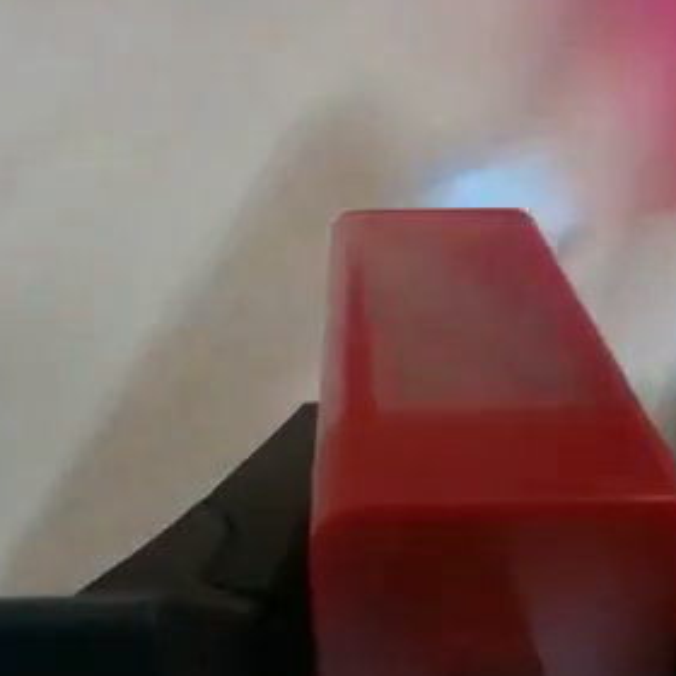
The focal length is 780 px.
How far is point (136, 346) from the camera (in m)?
0.174
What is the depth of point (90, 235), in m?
0.166
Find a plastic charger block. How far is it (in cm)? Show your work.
Location: (513, 532)
Endpoints: (315, 469), (674, 469)
Span in the image = 674 - 315 = 359 px
Actual span ≈ 2.8 cm
Distance from the camera = focal length * actual span / span in the image = 780 * 2.8 / 359 = 6.1 cm
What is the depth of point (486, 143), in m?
0.244
